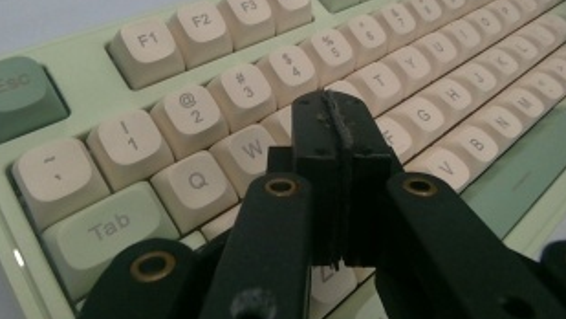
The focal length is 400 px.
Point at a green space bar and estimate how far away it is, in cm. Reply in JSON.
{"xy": [500, 197], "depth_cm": 13.1}
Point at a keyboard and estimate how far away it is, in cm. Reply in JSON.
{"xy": [477, 22], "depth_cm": 17.8}
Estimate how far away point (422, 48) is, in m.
0.159
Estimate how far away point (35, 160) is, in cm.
9.4
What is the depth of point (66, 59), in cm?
11.9
